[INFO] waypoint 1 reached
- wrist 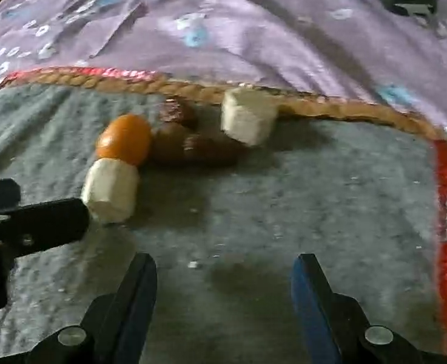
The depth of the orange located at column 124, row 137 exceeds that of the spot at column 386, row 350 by 12.3 cm.
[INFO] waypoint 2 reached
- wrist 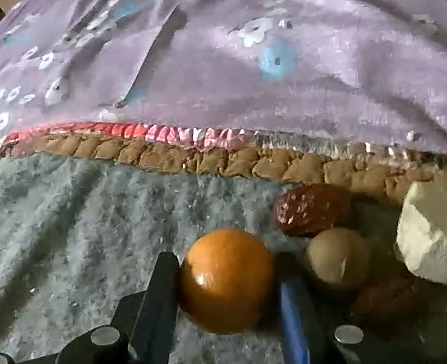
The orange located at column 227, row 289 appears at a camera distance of 10.5 cm.
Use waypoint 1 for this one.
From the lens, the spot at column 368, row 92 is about 21.7 cm away.
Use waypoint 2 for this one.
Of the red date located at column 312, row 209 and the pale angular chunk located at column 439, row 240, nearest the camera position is the pale angular chunk.
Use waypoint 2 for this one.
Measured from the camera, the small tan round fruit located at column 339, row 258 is 10.6 cm away.
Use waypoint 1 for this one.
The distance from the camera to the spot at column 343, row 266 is 15.5 cm.
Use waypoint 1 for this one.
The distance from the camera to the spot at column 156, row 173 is 21.0 cm.
